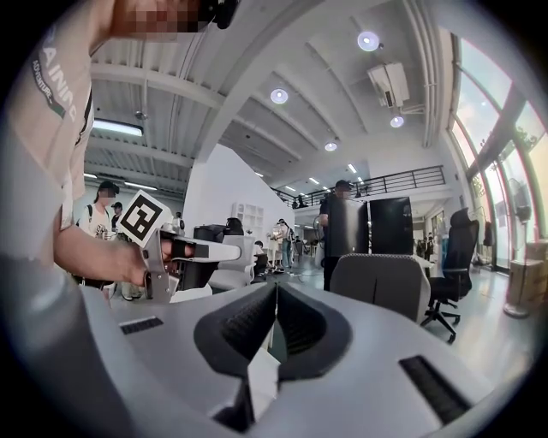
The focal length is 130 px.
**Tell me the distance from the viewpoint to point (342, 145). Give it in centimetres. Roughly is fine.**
583

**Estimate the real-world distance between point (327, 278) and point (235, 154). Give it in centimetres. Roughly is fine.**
411

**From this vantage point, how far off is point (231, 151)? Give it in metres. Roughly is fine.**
3.66

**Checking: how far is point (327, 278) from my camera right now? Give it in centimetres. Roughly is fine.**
143

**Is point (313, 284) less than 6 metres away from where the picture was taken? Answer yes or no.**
yes

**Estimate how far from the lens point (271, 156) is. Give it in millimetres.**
7365

